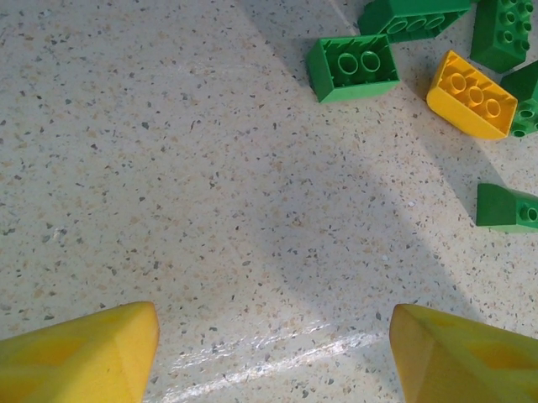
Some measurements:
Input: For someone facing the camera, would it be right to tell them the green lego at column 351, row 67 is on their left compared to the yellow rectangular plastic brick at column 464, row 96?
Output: no
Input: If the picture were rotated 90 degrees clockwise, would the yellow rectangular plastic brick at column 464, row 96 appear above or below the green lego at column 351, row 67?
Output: below
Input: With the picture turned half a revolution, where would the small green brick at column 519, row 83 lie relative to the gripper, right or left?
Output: left
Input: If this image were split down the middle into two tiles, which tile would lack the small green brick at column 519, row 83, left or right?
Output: left
